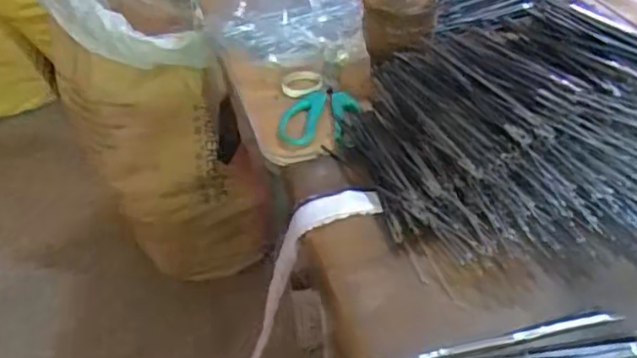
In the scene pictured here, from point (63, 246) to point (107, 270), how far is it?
0.409ft

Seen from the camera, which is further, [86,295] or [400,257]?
[86,295]

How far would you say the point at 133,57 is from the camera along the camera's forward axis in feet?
3.396

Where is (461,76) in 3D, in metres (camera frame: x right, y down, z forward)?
(0.136, -0.097, 0.587)

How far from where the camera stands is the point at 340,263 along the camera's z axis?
558 mm

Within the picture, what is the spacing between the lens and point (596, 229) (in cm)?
55.1

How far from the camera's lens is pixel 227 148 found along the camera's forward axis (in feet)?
3.809

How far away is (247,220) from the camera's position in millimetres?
1268

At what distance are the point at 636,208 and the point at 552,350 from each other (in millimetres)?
169

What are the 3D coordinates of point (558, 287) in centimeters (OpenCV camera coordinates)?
(20.1, 9.1, 52.4)

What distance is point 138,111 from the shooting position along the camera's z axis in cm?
109.7

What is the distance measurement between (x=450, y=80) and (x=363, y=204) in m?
0.145

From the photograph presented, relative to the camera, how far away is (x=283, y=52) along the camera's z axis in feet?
2.501

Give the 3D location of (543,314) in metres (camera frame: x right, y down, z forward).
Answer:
(0.180, 0.108, 0.502)

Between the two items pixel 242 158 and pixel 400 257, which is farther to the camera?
pixel 242 158

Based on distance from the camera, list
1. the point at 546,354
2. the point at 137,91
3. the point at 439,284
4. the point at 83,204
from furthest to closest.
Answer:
the point at 83,204 > the point at 137,91 > the point at 439,284 > the point at 546,354

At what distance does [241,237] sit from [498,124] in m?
0.821

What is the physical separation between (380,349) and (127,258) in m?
0.951

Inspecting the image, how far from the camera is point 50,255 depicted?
140.3 centimetres

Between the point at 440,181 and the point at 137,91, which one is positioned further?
the point at 137,91

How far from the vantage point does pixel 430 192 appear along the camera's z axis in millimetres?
555

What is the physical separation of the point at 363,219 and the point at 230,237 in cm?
73.2

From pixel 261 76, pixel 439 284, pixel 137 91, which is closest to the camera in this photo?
pixel 439 284
